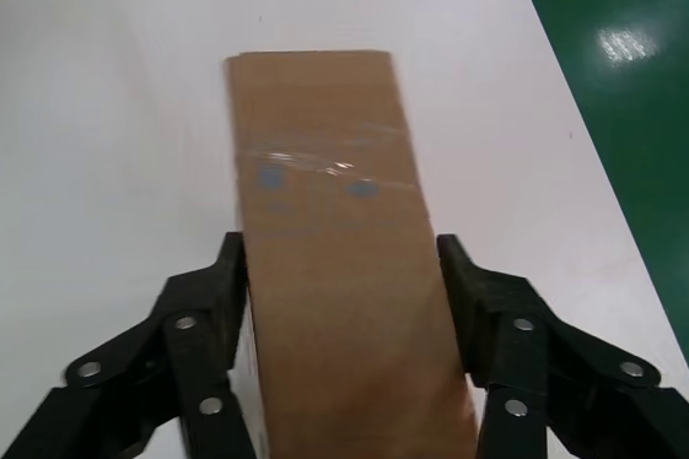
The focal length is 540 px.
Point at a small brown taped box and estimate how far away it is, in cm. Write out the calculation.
Location: (338, 370)
Endpoints: (251, 286), (438, 262)
Size in the image = √((438 - 251)² + (286 - 262)²) = 189 px
True size ≈ 5.1 cm
Depth = focal length · true size / size in the image = 540 · 5.1 / 189 = 14.6 cm
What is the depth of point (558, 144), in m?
0.44
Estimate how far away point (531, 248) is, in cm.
40.8
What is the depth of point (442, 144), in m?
0.43
